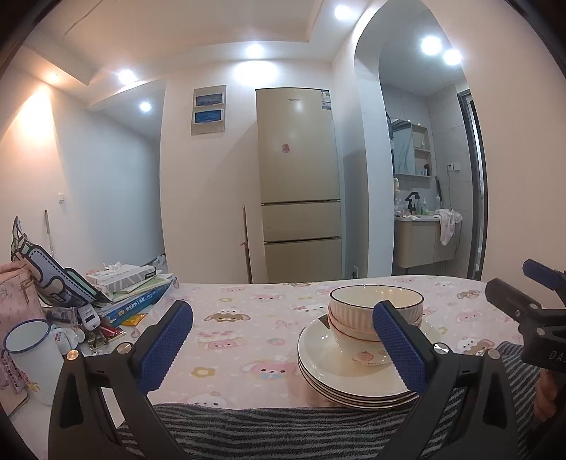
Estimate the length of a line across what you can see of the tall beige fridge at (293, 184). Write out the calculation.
Physical span ≈ 50.4 cm
Endpoints: (261, 186), (338, 182)
Apparent span = √((338 − 261)² + (186 − 182)²) = 77 px
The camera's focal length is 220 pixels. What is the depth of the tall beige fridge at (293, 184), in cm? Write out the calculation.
Depth = focal length × physical span / apparent span = 220 × 50.4 / 77 = 144.0 cm
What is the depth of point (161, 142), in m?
1.645
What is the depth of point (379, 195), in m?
1.484
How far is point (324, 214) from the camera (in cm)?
138.6
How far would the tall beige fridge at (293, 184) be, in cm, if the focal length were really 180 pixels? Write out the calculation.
Depth = focal length × physical span / apparent span = 180 × 50.4 / 77 = 117.8 cm
